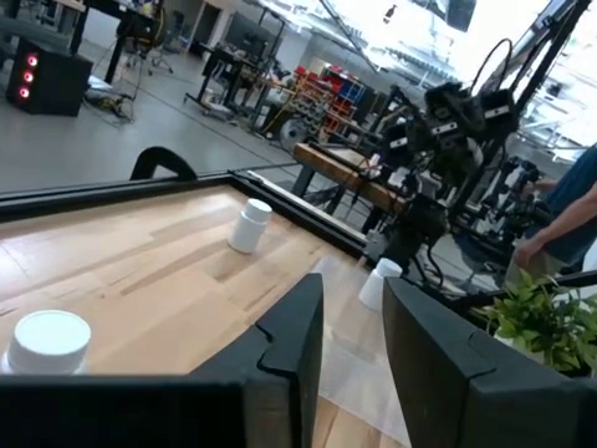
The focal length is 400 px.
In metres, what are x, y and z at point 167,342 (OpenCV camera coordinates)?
(-0.119, 0.108, 0.372)

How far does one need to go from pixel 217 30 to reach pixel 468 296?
15.770ft

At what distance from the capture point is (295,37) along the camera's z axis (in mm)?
4809

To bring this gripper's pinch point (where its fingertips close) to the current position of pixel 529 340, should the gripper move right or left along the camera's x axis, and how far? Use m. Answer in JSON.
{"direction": "right", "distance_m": 0.307}

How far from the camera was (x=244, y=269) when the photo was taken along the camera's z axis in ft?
1.846

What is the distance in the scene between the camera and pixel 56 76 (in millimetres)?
3070

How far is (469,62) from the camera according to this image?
14.073ft

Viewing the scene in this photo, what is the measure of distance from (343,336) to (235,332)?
0.509ft

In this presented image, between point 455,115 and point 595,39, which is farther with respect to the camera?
point 595,39

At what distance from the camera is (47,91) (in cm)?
307.8

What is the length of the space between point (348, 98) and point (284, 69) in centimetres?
105.8

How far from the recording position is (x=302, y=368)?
6.9 cm

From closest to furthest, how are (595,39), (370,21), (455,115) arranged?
(455,115), (595,39), (370,21)

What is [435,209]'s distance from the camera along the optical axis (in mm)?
706

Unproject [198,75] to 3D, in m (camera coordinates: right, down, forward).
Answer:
(-1.181, -1.762, 4.849)

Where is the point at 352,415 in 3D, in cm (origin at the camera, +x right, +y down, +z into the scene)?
(5.3, 18.5, 38.5)

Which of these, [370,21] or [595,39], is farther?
[370,21]

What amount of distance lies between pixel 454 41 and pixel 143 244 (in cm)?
469.6

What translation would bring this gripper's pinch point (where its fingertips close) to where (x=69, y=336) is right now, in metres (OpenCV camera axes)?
(-0.146, 0.044, 0.124)

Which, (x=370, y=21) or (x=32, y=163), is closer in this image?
(x=32, y=163)

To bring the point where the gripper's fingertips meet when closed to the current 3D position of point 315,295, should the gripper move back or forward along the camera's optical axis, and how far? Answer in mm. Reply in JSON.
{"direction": "back", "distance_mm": 19}

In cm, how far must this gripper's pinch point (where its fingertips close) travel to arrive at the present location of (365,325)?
48.3

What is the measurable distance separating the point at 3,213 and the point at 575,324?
736 millimetres

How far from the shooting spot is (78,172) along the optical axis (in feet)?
8.416

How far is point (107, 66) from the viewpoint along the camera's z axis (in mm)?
4044

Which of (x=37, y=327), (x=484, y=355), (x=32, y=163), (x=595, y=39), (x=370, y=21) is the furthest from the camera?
(x=370, y=21)

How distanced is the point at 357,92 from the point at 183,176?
3.917 m
